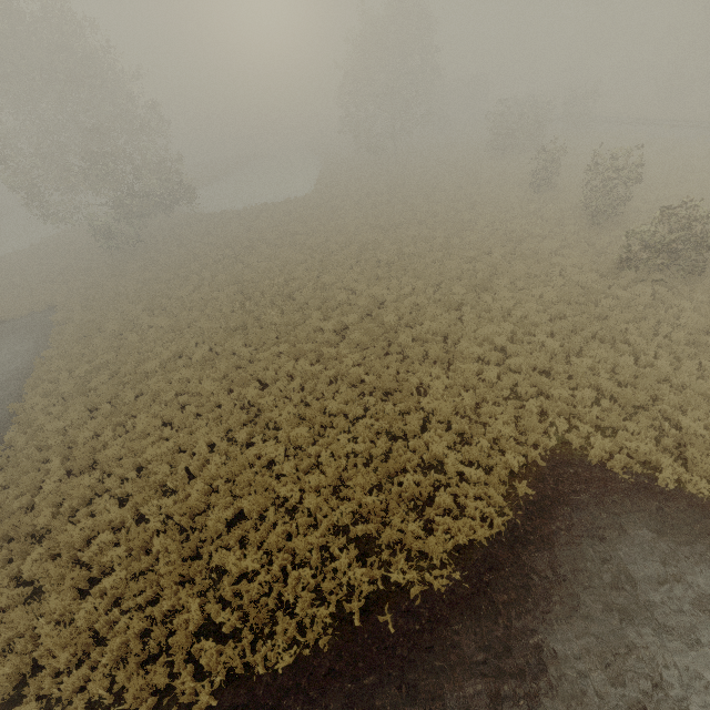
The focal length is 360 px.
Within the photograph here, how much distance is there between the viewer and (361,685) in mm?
6984

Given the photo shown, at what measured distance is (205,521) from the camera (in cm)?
1018

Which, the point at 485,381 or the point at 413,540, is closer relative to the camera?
the point at 413,540

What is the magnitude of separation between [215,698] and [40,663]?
4.04 m

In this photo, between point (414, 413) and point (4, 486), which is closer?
point (414, 413)

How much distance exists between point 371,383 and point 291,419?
3178mm

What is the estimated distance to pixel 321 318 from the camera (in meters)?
17.3

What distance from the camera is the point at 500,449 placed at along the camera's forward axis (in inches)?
409

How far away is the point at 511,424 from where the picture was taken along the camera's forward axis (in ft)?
34.8

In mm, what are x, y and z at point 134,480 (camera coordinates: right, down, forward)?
(-7168, 4098, 11555)

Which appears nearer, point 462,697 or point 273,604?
point 462,697

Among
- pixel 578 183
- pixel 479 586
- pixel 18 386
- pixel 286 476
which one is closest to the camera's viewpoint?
pixel 479 586

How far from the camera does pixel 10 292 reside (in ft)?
97.7

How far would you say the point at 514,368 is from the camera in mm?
12695

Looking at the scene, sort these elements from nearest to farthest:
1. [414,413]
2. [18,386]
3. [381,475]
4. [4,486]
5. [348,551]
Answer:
[348,551]
[381,475]
[414,413]
[4,486]
[18,386]

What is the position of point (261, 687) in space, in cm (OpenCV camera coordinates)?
(-190, 675, 721)

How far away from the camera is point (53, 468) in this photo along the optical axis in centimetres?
1258

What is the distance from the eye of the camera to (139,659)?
777 cm

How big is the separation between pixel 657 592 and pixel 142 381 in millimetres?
18584
